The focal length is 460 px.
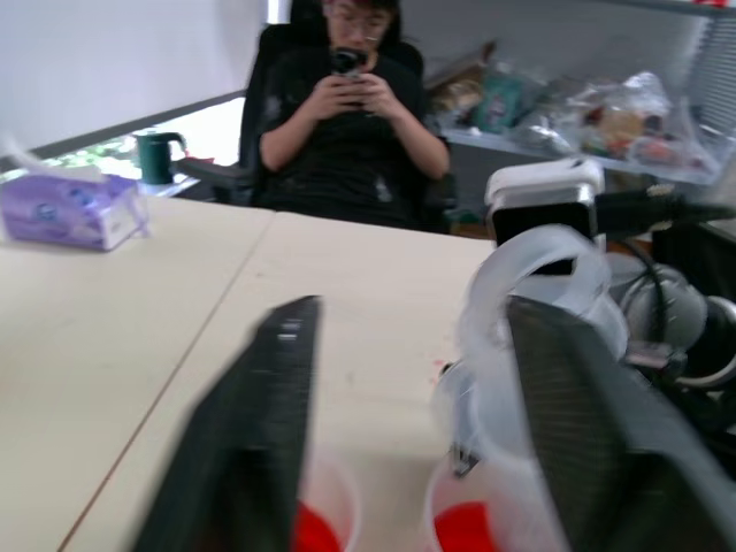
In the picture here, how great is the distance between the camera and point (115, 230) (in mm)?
527

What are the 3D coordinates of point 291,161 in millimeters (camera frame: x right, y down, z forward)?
(-183, -286, 1104)

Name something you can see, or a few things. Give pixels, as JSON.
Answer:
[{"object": "person", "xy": [351, 127]}]

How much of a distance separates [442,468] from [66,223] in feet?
1.62

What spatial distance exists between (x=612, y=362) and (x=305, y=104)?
106.6 cm

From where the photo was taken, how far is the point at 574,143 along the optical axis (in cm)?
136.9

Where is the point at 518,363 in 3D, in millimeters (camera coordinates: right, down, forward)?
(33, 18, 99)

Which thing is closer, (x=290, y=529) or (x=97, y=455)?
(x=290, y=529)

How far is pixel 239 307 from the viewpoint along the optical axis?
0.46 meters

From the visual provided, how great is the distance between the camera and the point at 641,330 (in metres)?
0.28

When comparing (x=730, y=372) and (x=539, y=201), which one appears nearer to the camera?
(x=539, y=201)

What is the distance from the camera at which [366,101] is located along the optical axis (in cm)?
100.4

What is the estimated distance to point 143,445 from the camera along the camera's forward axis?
1.024ft

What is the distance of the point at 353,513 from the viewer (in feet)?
0.68

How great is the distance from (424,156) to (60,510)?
0.96m

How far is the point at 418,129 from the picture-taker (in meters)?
1.05

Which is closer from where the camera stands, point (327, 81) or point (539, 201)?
point (539, 201)

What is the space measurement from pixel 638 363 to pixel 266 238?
0.50 m
